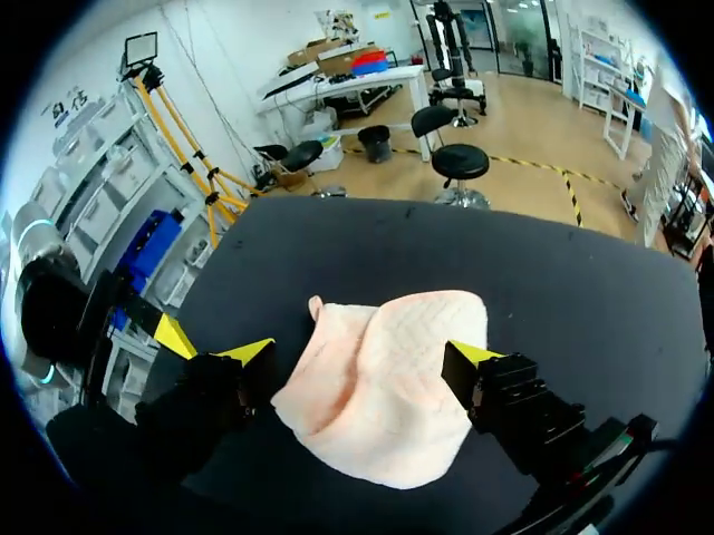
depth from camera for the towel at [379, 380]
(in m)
It's roughly 0.208 metres from the lens.
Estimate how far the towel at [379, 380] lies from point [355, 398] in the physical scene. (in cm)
approx 3.0 centimetres
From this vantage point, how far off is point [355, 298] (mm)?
It's 318 millimetres away.
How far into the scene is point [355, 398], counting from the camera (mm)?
The camera is 194 millimetres from point [355, 398].
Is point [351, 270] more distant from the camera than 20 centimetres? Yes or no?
yes
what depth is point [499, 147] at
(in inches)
Its depth is about 61.7 inches.
